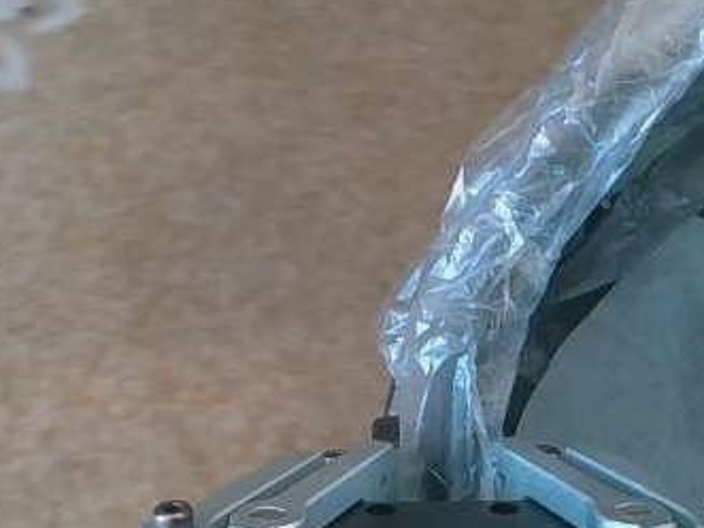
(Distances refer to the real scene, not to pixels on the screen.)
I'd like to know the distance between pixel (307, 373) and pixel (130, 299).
about 11.4 cm

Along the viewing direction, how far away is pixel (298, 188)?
about 53.1 cm

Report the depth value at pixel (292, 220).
about 52.6 cm

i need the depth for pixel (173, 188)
about 52.3 cm

